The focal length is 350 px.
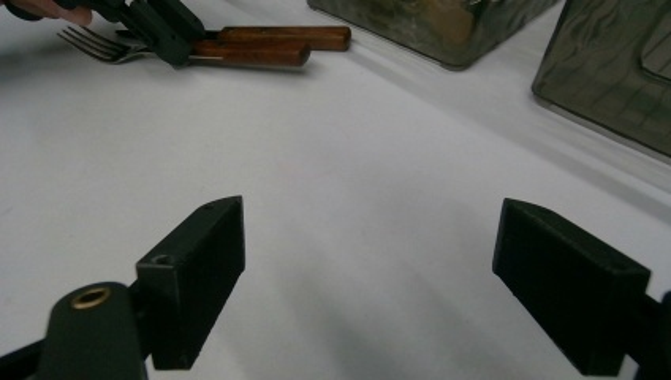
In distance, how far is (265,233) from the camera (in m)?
0.149

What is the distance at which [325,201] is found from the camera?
155 millimetres

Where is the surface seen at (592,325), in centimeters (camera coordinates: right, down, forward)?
(4.9, 2.6, 6.5)

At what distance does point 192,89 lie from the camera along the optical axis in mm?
224

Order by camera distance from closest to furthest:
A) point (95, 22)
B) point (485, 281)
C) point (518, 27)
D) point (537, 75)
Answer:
point (485, 281)
point (537, 75)
point (518, 27)
point (95, 22)

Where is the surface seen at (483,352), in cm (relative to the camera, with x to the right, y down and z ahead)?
(4.8, 5.2, 11.0)

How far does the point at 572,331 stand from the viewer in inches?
2.77

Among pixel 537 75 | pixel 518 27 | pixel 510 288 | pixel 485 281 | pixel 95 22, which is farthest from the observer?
pixel 95 22

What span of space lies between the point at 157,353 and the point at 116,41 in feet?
1.000

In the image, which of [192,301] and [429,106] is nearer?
[192,301]

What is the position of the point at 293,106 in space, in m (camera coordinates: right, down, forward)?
(-0.024, -0.048, 0.199)

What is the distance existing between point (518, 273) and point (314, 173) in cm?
10.1

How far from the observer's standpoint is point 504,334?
0.112 meters

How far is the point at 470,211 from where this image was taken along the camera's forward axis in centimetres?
14.3

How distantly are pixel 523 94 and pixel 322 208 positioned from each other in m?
0.125

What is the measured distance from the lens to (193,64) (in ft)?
0.799

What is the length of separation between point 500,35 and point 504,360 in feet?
0.594

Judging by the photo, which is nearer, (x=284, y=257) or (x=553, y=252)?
(x=553, y=252)

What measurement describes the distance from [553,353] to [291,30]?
0.740 feet

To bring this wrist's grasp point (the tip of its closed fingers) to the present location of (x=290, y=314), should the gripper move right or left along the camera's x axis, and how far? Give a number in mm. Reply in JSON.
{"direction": "left", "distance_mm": 25}

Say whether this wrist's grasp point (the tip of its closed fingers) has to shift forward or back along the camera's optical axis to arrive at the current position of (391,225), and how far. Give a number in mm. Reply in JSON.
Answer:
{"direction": "forward", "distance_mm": 31}

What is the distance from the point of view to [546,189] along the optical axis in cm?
14.6

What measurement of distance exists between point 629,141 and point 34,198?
29.4 cm

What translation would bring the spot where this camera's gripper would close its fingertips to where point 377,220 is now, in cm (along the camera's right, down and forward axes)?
(0.9, 0.6, 3.3)

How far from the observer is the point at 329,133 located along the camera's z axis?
181mm

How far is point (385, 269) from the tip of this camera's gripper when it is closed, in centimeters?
3.2

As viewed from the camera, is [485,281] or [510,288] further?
[485,281]
